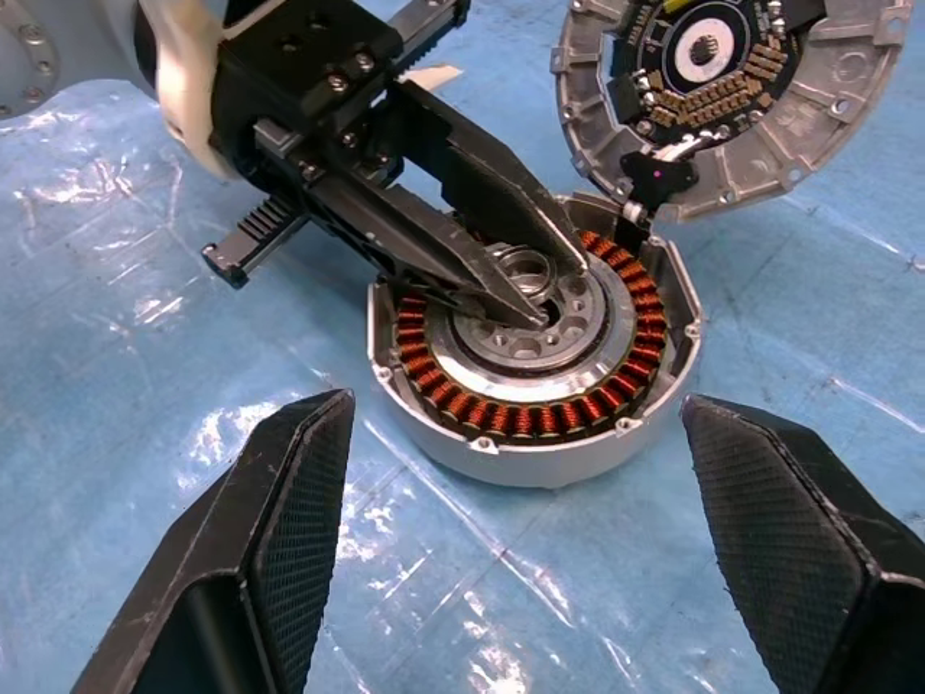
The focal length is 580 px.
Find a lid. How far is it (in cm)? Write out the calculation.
Location: (743, 90)
Edge pixels: (560, 110), (869, 110)
Apparent span = 869 − 560 = 309 px
True span ≈ 8.2 cm
Distance from the camera = focal length × true span ÷ apparent span = 580 × 8.2 ÷ 309 = 15.4 cm
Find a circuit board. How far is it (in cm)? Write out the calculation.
Location: (698, 65)
Edge pixels: (612, 72), (794, 72)
Apparent span = 794 − 612 = 182 px
True span ≈ 4.9 cm
Distance from the camera = focal length × true span ÷ apparent span = 580 × 4.9 ÷ 182 = 15.6 cm
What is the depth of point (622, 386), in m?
0.144
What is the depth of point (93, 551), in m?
0.166
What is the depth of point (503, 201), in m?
0.159
